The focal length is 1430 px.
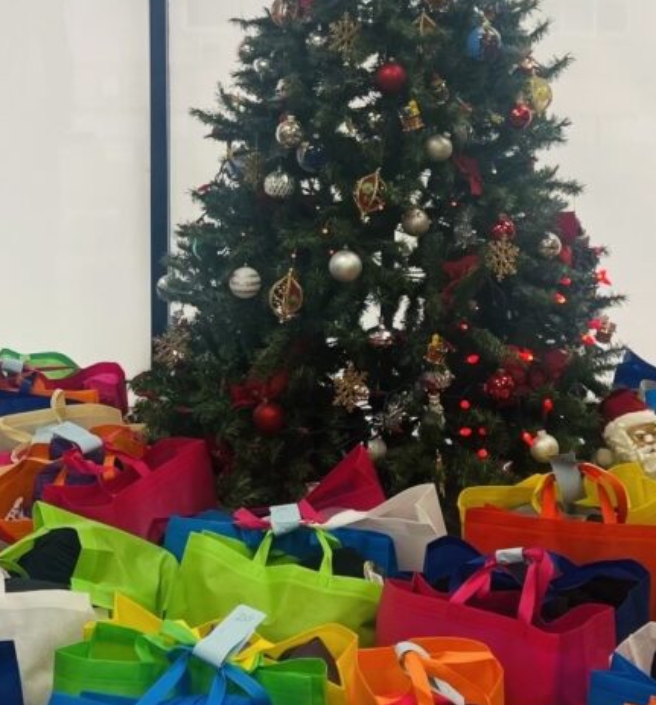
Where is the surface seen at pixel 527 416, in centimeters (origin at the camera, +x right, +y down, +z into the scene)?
(45, 15, 323)

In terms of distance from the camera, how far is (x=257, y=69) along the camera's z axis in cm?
322

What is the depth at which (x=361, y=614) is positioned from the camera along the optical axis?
2.34m

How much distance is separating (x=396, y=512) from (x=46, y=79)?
99.7 inches

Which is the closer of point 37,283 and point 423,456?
point 423,456

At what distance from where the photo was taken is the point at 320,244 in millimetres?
3097

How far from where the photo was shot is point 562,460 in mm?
2965

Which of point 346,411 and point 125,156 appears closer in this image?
point 346,411

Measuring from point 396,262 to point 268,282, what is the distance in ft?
0.95

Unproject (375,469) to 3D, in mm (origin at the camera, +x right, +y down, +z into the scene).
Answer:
(104, 257, 3135)

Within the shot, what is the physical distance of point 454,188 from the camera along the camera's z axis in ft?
10.4

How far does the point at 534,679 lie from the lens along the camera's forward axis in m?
2.13

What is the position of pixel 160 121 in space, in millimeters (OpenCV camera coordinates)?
(-534, -740, 4623)

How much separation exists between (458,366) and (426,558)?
88 cm

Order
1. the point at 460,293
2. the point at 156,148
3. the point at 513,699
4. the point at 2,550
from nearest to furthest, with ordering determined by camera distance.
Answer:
the point at 513,699
the point at 2,550
the point at 460,293
the point at 156,148

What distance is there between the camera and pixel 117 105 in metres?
4.68

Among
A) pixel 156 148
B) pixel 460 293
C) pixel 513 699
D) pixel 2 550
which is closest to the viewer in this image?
pixel 513 699

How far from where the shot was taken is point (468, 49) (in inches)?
121

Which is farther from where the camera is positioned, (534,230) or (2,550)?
(534,230)

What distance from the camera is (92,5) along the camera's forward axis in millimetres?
4634

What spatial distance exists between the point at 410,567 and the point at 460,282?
0.72 meters

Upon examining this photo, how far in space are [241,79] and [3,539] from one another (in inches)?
45.6

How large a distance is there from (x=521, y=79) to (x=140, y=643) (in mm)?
1653
